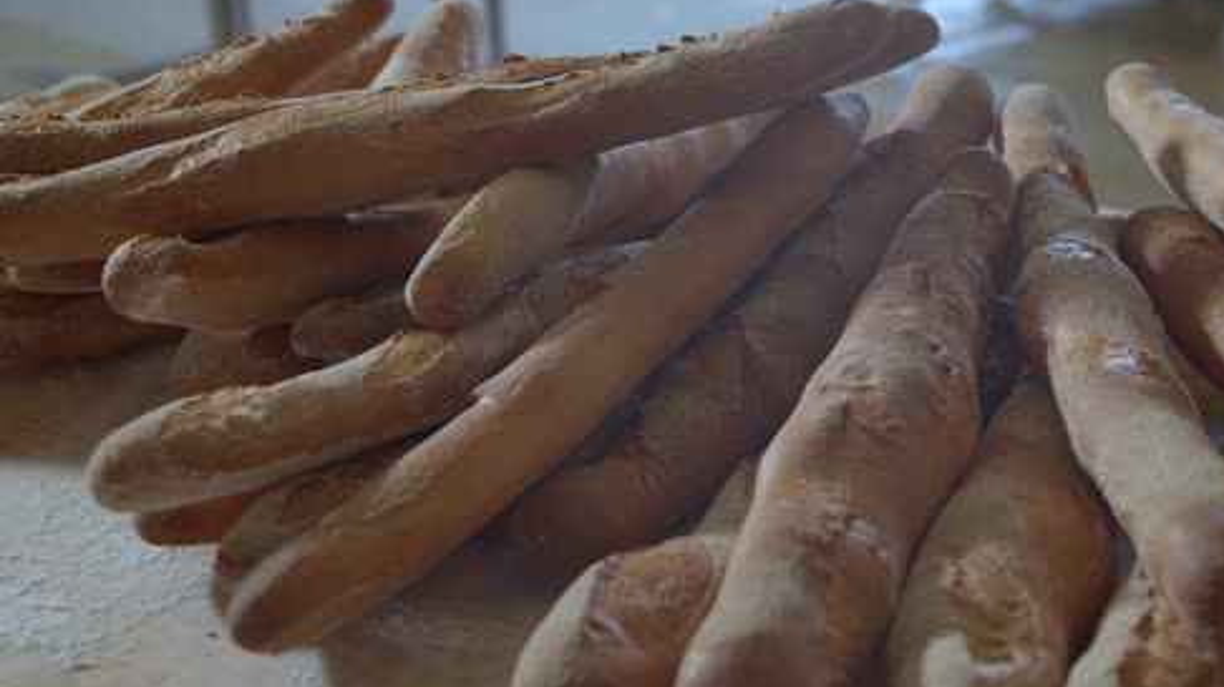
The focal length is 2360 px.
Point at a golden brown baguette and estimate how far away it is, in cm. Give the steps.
Location: (550, 388)
Edges: (243, 645), (862, 111)
Span in pixels = √((862 - 243)² + (645 - 111)²) = 818 px
Real span ≈ 46.0 cm
Depth = focal length · real span / span in pixels = 2360 · 46.0 / 818 = 132.7 cm
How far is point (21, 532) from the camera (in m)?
1.46
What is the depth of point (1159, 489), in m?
1.18
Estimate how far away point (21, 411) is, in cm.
162.5
